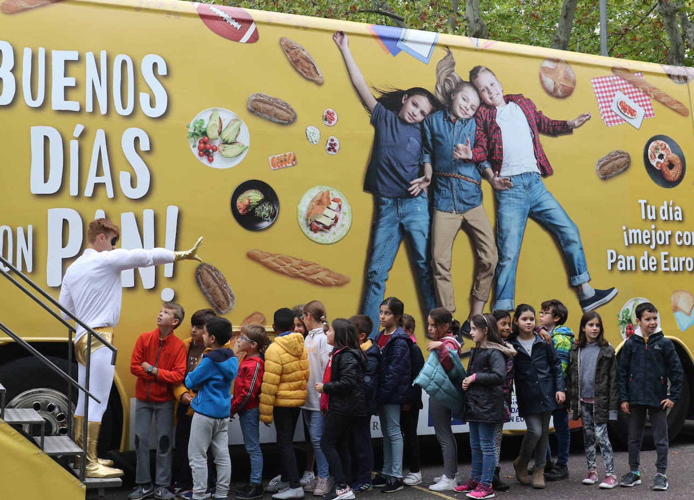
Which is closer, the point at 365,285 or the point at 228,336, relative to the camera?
the point at 228,336

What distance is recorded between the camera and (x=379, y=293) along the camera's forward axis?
6.75 metres

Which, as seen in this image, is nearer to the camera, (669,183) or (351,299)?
(351,299)

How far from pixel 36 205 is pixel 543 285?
4.75m

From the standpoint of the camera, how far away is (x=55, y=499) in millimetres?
4845

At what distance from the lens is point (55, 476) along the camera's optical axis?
15.9 feet

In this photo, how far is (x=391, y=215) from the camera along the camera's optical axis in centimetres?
686

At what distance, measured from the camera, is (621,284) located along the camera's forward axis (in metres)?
7.81

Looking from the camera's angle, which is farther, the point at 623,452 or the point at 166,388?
the point at 623,452

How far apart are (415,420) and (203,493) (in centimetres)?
199

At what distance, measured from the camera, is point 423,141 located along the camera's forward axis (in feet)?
23.2

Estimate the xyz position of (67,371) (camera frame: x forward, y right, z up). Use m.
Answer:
(5.77, -2.16, -0.94)

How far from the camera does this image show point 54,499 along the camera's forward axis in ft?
15.9

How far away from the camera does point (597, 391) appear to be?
21.4ft

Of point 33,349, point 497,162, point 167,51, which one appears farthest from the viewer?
point 497,162

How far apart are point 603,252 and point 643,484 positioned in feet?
7.77

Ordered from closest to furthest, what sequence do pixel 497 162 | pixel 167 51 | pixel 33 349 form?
pixel 33 349 → pixel 167 51 → pixel 497 162

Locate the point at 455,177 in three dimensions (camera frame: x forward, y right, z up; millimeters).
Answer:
(7156, 1051, 695)

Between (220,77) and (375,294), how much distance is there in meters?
2.35

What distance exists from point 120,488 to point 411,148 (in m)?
3.98

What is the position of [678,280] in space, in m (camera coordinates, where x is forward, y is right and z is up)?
(8.09, 3.62, -0.33)

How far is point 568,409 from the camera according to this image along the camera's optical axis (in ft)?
22.5

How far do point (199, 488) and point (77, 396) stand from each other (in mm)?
1240
